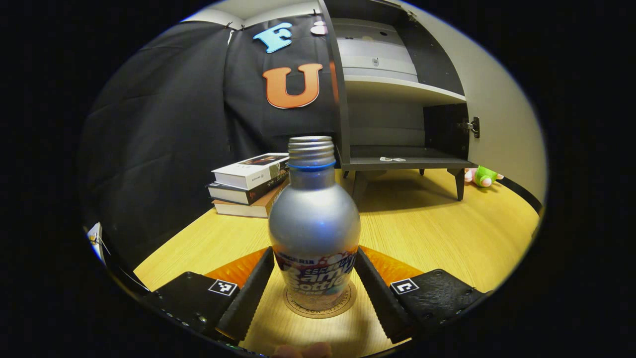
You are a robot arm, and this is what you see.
Compare the depth of pixel [432, 194] and pixel [344, 129]. Which is farther?

Pixel [432, 194]

Tell me the distance from the camera to pixel [449, 186]. (in mm)

404 mm

What's the depth to pixel [218, 224] in mm?

310 mm

Tell me how far it is between pixel [344, 129] and pixel [375, 78]. (in mm)

137 mm

Estimate the depth separation of pixel [375, 78] relative to pixel [297, 194]. (in mm)

133 mm

Estimate the camera's range to pixel [244, 240]. (in mm)

264 mm

